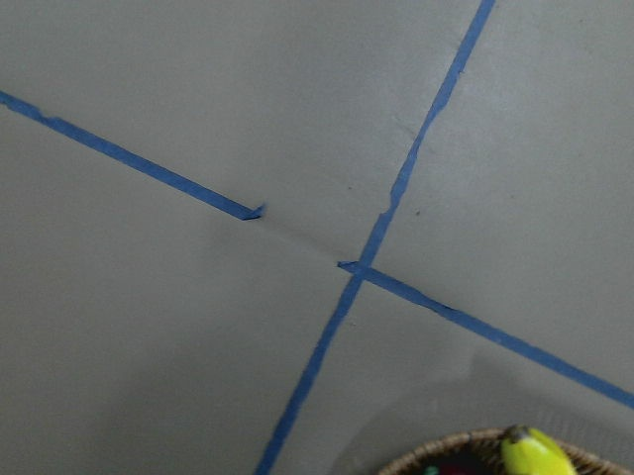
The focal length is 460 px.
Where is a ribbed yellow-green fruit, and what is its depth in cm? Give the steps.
Position in the image: (529, 452)
Opposite edges: (501, 450), (561, 450)
Span in pixels = 561 - 501 = 60 px
Physical span: about 3.3 cm
Distance = focal length * physical span / span in pixels = 460 * 3.3 / 60 = 25.3 cm
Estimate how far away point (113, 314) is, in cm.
32.2
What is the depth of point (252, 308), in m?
0.327
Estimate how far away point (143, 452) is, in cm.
30.8
